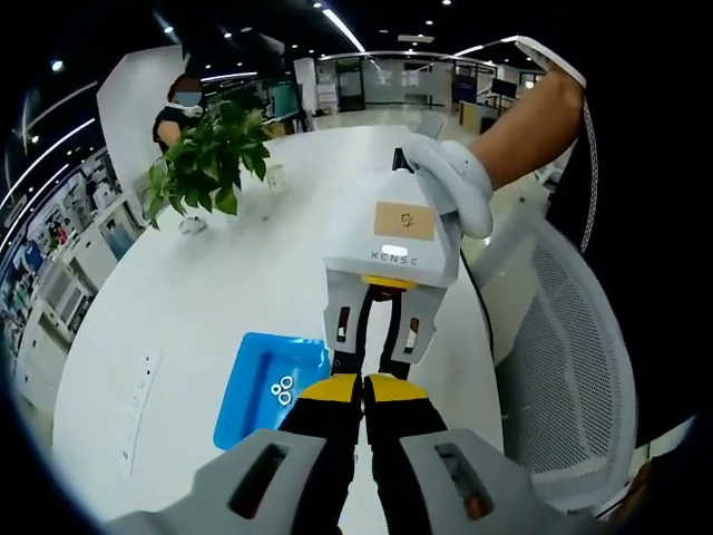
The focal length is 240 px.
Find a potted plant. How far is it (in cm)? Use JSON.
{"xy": [196, 173], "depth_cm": 40.4}
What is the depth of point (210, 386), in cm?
27.6
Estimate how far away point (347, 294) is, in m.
0.16
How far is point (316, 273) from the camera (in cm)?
43.6
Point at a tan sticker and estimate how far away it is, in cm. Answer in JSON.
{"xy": [397, 220], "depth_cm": 9.8}
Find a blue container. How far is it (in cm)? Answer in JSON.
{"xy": [275, 367], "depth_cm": 30.2}
